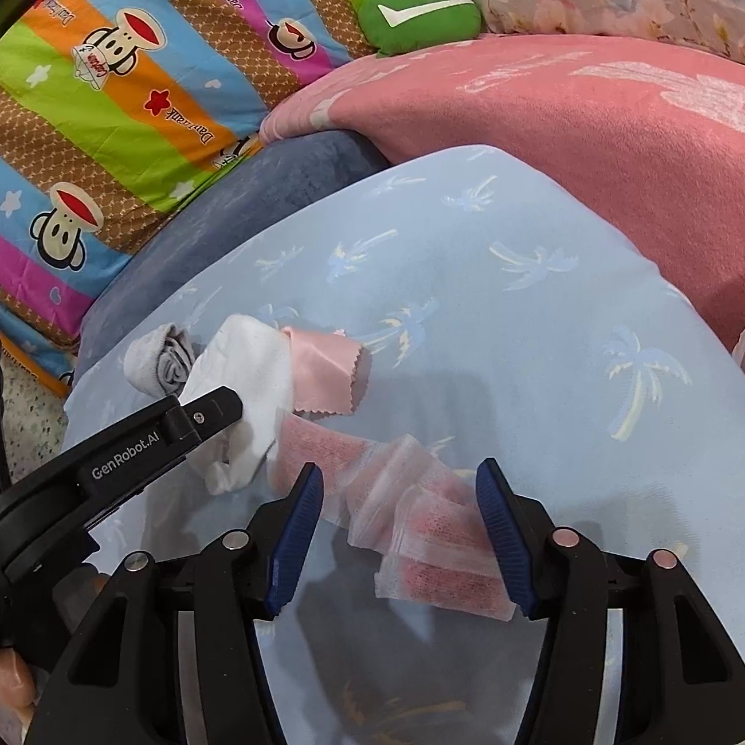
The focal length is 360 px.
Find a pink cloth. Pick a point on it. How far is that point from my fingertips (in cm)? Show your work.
Where the fingertips would meet: at (403, 483), depth ~ 12.9 cm
Pink cloth: at (323, 360), depth ~ 15.8 cm
Ahead = object depth - fingertip depth = 15.8 - 12.9 = 2.9 cm
Right of the fingertips ~ -3.6 cm
Down from the fingertips ~ -4.8 cm
Straight-line distance = sqrt(ahead**2 + right**2 + down**2) = sqrt(2.9**2 + (-3.6)**2 + (-4.8)**2) = 6.7 cm
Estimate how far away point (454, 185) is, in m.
0.243
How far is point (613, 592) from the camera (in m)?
0.061
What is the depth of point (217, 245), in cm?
48.3
